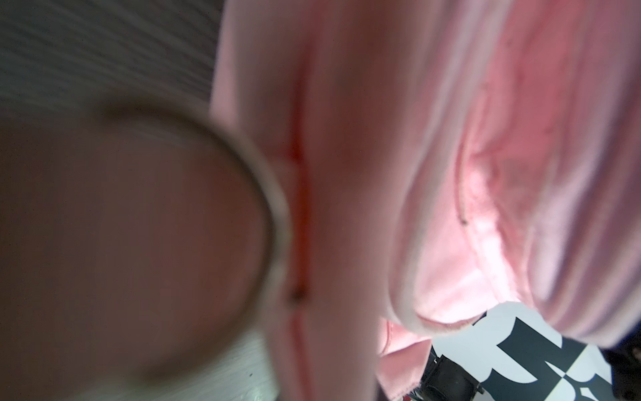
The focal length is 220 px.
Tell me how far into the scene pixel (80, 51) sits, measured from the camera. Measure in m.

0.050 m

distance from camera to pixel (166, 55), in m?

0.060 m

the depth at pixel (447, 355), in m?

0.712 m

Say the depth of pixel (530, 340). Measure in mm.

604 mm

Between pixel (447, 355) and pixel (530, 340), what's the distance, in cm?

22.7 cm

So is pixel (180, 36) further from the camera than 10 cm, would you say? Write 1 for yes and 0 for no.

0

